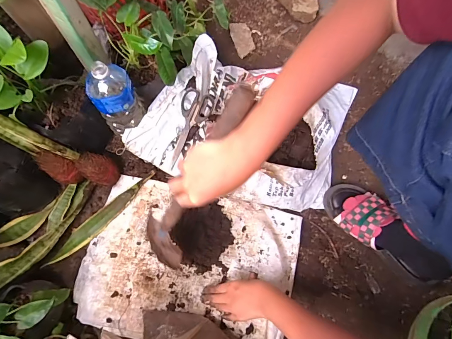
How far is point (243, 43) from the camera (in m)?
0.84
